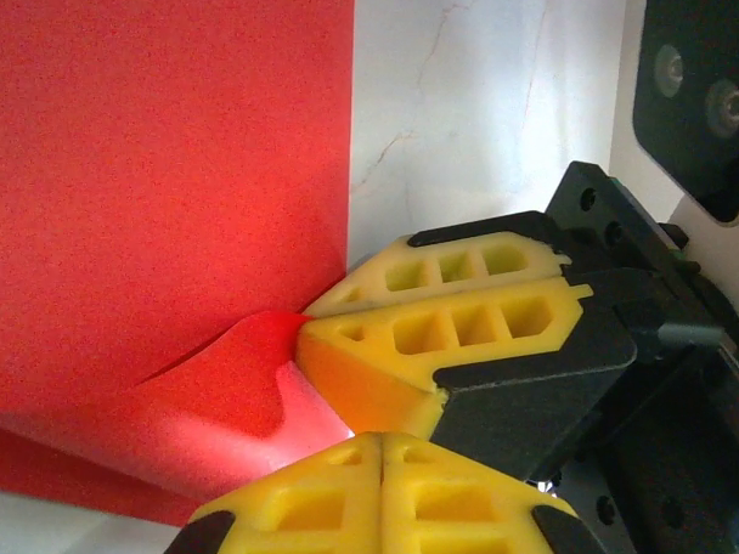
**Which is more close to camera, the surface at x=631, y=167 or the surface at x=220, y=289?**
the surface at x=220, y=289

**Q: distance between the surface at x=220, y=289 and the surface at x=287, y=180 in centimeters?**
3.0cm

**Guess how far the surface at x=484, y=255 is from the lens. I need it in centimeters.**
11.9cm

**Which is nearer to us in this shot, the surface at x=283, y=249 or the surface at x=74, y=428?**
the surface at x=74, y=428

**depth of the surface at x=287, y=180
I need it in centimeters.**
10.9cm

